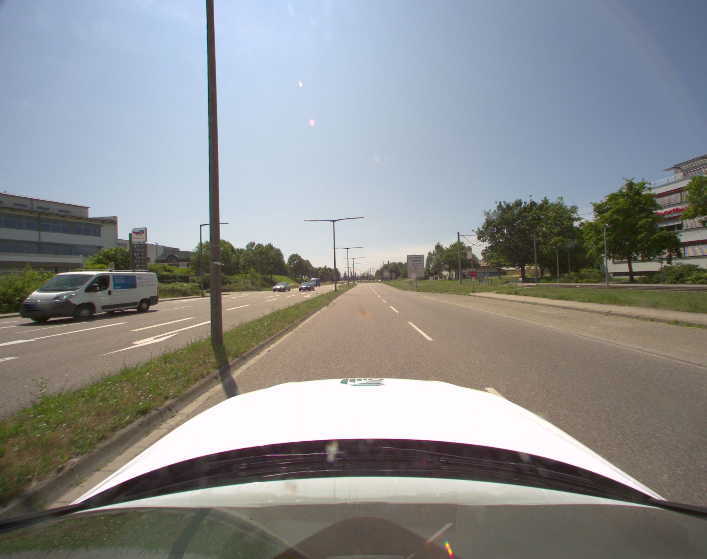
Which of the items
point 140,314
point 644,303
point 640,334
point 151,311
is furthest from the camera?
point 151,311

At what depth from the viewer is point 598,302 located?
11778 mm

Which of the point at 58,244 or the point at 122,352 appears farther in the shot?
the point at 58,244

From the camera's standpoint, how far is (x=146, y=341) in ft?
22.7

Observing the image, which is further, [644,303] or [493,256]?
[493,256]

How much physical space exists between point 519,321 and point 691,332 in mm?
3822

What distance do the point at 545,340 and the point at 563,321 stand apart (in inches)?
132

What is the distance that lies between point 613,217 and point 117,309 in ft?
134

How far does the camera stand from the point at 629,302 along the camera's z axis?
10.8m

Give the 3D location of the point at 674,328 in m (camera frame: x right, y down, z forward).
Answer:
(8.34, 1.31, 6.98)

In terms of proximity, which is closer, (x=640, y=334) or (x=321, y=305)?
(x=640, y=334)

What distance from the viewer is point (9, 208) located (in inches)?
1630

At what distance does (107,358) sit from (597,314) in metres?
14.6

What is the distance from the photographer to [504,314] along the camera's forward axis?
1112 cm

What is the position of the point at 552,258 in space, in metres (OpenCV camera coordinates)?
(32.67, -3.15, 44.51)

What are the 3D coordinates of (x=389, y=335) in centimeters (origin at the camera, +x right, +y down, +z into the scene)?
(85, 157, 736)

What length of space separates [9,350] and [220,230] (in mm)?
5928

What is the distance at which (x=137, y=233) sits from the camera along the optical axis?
83.8ft

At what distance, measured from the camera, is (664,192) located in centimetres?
3275

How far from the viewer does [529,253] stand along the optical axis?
138ft

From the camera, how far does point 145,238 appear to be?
1011 inches

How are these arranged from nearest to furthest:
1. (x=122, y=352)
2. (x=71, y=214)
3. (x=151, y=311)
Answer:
(x=122, y=352) → (x=151, y=311) → (x=71, y=214)

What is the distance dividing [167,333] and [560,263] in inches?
2098
